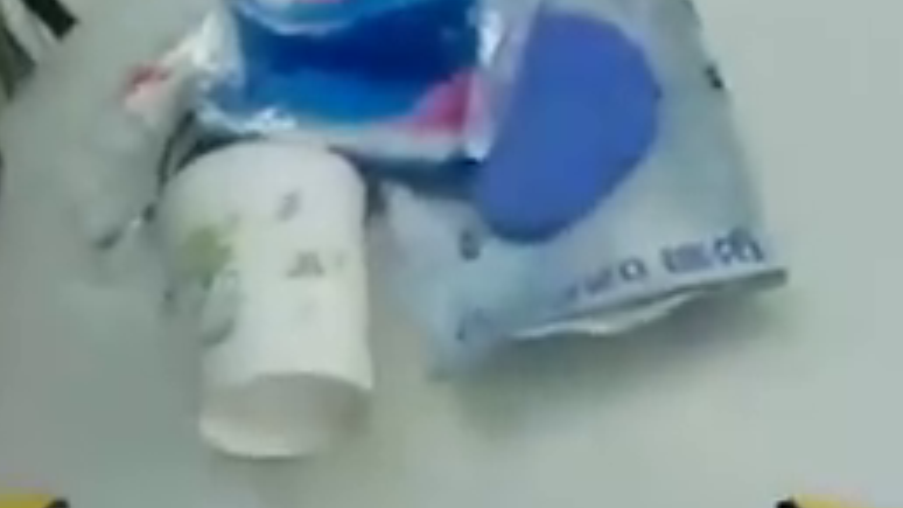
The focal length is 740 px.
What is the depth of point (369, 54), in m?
0.29
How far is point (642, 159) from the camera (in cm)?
23.1
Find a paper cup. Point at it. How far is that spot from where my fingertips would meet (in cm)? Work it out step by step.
Where the fingertips would meet: at (470, 478), depth ≈ 12.8 cm
Paper cup: at (267, 215), depth ≈ 21.9 cm
Forward = object depth − fingertip depth = 21.9 − 12.8 = 9.1 cm
Right of the fingertips ≈ -5.3 cm
Down from the fingertips ≈ -4.4 cm
Total distance = √(forward² + right² + down²) = √(9.1² + (-5.3)² + (-4.4)²) = 11.4 cm
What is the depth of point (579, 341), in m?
0.21
